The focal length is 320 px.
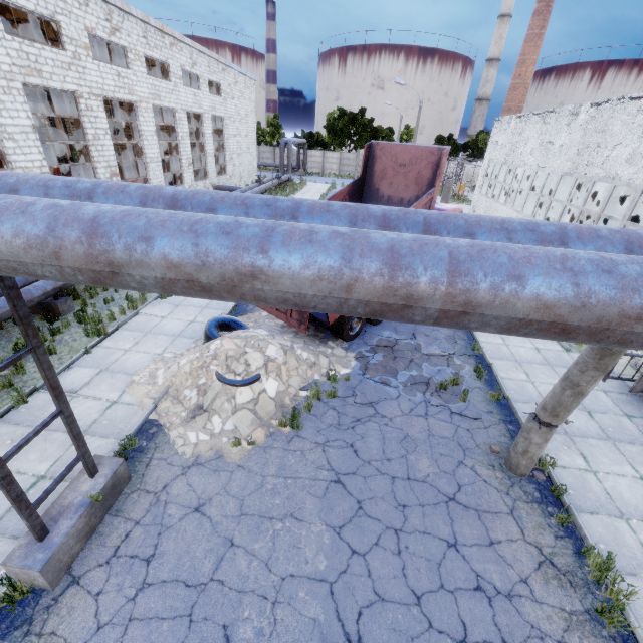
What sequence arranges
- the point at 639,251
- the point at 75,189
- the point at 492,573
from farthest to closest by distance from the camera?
the point at 492,573
the point at 75,189
the point at 639,251

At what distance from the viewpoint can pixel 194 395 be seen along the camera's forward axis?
25.6 feet

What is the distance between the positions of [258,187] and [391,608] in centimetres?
3173

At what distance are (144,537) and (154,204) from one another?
538 centimetres

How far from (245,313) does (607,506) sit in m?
10.8

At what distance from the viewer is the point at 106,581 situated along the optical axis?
187 inches

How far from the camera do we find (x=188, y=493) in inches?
235

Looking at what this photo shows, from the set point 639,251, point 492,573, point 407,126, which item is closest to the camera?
point 639,251

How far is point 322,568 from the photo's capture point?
5074mm

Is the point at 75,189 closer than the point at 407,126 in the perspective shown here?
Yes

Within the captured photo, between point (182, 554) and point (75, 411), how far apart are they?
14.7 feet

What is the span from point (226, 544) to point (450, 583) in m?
3.61

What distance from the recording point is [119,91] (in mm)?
17812

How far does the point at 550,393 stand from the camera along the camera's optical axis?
5.76 metres

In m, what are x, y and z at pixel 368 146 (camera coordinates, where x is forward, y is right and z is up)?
(11.93, 1.73, 6.51)

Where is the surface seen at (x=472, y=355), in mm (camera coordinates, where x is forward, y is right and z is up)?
(10484, 4931, -1098)

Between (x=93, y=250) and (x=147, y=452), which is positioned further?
(x=147, y=452)

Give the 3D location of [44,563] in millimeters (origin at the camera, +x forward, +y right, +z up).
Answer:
(4395, -3783, -3303)

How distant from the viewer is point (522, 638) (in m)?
4.50

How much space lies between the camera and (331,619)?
4543 millimetres

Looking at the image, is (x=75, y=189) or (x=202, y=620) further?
(x=202, y=620)

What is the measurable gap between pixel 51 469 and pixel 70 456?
0.34 metres

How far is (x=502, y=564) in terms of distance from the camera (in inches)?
209
